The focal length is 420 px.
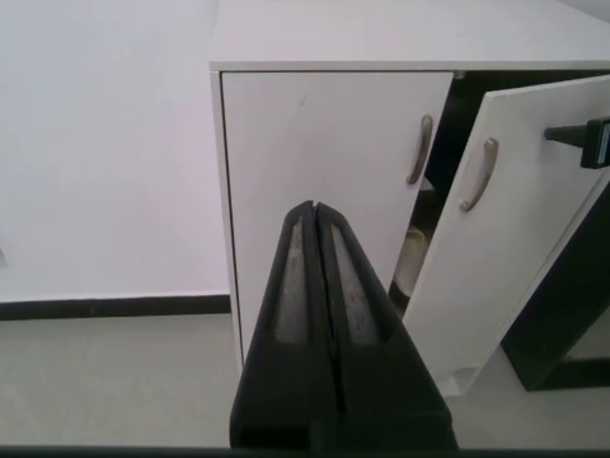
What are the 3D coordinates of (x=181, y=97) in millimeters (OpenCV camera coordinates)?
(-200, -211, 662)

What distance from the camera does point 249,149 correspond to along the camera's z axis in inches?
17.06

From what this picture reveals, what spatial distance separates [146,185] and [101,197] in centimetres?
9.5

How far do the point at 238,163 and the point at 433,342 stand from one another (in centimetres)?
49.3

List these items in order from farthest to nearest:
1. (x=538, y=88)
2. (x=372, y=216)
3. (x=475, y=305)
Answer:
(x=475, y=305), (x=372, y=216), (x=538, y=88)

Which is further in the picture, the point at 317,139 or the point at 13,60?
the point at 13,60

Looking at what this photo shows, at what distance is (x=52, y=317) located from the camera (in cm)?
96.8

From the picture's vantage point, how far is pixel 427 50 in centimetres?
42.0

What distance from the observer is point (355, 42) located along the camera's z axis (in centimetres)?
42.1

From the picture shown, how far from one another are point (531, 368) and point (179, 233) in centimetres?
78.5

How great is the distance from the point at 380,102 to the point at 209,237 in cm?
54.1

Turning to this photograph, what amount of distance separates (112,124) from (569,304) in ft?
2.855

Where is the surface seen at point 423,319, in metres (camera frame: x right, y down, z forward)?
(0.185, 0.144, 0.671)

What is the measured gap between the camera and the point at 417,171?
1.584 feet

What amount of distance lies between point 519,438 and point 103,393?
881mm

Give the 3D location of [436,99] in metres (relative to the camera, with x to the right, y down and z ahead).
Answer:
(0.132, -0.131, 0.435)

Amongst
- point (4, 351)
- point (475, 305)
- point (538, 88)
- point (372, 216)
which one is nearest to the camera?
point (538, 88)

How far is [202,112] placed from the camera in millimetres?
678

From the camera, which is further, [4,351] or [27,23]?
[4,351]

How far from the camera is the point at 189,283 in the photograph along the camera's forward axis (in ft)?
3.134

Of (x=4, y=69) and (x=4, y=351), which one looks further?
(x=4, y=351)

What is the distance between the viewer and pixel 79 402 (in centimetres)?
85.0

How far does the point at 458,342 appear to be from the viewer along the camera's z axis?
763 millimetres
